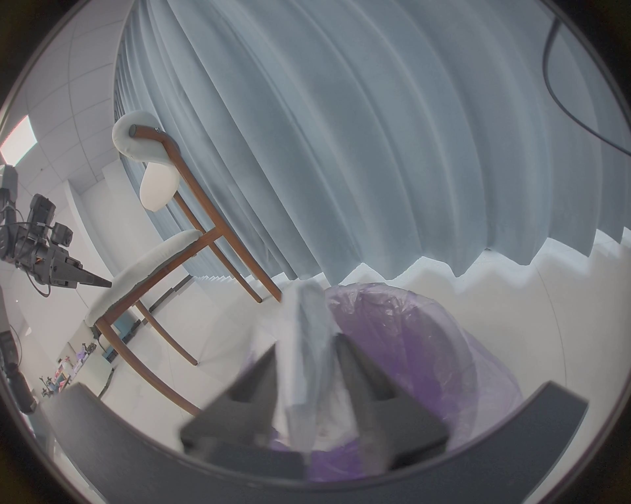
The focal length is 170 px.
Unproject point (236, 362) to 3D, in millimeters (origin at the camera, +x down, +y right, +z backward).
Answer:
(392, -279, -506)

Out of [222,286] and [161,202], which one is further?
[222,286]

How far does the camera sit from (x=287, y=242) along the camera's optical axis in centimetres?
65.7

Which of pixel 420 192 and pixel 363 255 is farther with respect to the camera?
pixel 363 255

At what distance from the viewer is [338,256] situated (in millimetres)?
537

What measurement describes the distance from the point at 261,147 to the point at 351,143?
0.777ft

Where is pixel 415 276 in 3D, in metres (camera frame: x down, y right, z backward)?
(0.067, 0.286, -0.436)

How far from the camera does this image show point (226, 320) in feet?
2.556

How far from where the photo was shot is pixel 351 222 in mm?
530

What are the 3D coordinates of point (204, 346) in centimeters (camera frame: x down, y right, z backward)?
(45.4, -53.4, -66.9)

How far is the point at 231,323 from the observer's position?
734 millimetres

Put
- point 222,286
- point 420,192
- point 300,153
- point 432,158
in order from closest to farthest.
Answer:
point 432,158 < point 420,192 < point 300,153 < point 222,286

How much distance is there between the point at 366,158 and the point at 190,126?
69.3cm

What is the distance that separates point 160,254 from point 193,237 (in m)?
0.089

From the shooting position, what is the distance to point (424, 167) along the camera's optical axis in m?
0.305

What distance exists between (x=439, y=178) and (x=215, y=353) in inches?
37.07

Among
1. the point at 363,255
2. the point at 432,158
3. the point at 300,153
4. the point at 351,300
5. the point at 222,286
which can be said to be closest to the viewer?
the point at 351,300

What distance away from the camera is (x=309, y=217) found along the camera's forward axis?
0.478m

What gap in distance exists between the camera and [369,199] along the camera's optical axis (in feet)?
1.204

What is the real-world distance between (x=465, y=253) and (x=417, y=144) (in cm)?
26.9

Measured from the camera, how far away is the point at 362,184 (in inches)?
13.88

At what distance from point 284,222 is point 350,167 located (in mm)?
332

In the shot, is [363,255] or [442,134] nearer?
[442,134]
